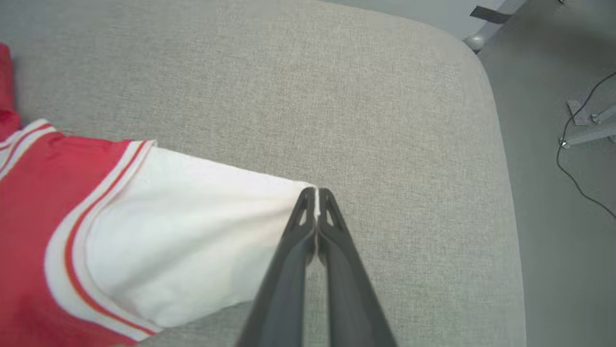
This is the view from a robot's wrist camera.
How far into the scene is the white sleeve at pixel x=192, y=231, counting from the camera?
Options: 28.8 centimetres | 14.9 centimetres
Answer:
14.9 centimetres
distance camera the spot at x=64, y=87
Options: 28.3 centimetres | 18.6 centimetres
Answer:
18.6 centimetres
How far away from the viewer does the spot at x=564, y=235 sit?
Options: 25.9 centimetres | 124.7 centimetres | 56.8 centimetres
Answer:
56.8 centimetres
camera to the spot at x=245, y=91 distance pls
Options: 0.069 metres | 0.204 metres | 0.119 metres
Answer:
0.204 metres
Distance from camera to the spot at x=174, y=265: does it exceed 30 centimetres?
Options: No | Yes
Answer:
No
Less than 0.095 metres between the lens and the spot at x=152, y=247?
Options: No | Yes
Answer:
No
